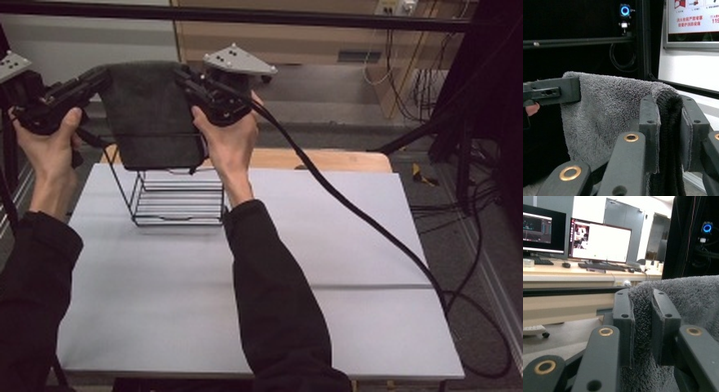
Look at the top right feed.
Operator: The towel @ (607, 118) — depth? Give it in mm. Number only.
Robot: 161
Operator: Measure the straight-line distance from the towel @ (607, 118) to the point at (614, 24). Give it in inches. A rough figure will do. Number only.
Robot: 49
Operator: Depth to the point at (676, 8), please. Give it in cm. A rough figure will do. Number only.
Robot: 127
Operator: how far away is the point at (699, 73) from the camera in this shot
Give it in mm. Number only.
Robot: 1271
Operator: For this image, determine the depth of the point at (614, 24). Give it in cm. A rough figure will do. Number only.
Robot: 128
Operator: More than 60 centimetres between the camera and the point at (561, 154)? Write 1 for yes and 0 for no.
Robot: 1
